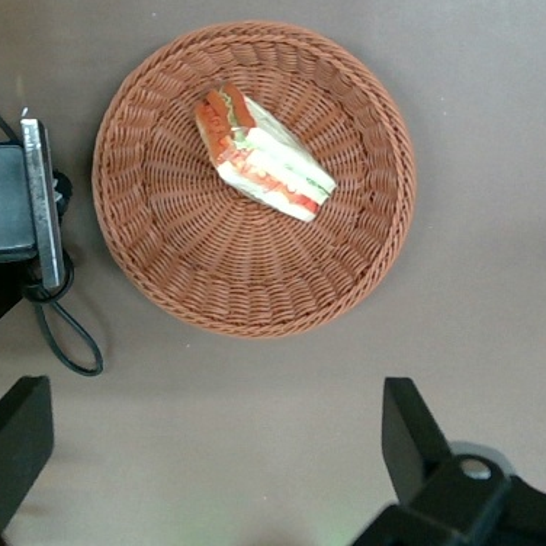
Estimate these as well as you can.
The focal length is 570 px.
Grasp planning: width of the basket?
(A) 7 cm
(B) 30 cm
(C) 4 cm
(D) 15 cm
(B)
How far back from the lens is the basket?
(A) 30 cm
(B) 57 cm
(B)
